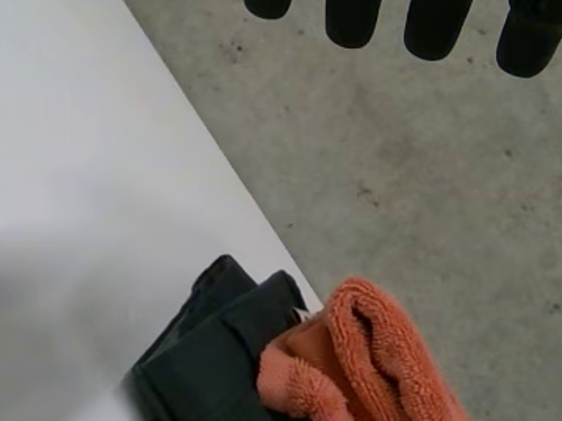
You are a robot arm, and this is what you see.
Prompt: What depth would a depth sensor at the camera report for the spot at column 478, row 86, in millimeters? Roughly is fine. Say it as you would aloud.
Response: Six hundred thirty-three millimetres

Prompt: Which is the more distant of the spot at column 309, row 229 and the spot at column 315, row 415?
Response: The spot at column 309, row 229

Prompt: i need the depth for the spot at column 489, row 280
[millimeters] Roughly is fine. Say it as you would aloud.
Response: Six hundred fifty-nine millimetres

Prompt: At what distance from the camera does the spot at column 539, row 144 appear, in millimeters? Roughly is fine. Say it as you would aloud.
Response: Six hundred thirty-one millimetres

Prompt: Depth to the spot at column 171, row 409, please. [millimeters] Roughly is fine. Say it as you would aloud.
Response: Two hundred sixty-eight millimetres

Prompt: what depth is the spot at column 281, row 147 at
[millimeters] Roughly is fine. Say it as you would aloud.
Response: Six hundred seventy-nine millimetres

